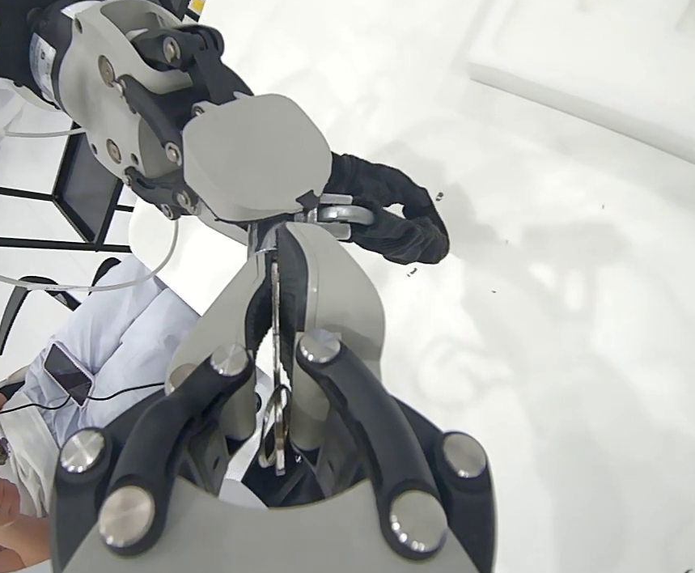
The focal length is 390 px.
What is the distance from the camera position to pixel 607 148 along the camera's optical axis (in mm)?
342

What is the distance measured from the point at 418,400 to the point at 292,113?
349mm

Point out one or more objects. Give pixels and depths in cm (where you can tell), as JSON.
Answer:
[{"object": "key", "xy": [277, 340]}, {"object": "foam tray", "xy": [533, 27], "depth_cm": 32.6}]

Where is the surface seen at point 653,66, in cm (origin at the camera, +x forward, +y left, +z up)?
(29.6, -23.6, 16.7)

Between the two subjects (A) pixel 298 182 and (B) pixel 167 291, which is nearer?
(A) pixel 298 182

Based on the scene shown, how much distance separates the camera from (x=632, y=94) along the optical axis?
0.303 metres

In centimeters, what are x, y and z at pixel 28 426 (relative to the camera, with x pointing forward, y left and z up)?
(70.0, 64.7, -29.3)

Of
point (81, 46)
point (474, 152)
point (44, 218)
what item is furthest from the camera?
point (44, 218)

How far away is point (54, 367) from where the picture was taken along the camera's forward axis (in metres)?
0.770

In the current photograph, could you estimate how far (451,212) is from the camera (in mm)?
400

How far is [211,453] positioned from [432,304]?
1.155 feet

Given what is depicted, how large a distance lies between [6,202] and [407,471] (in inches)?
129.82

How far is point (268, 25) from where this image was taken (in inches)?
19.12

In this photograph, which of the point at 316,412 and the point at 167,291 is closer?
the point at 316,412

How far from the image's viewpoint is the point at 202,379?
0.079 meters

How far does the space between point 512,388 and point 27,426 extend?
2.890 ft

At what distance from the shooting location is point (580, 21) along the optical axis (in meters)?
0.313

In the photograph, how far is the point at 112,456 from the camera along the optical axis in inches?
2.63
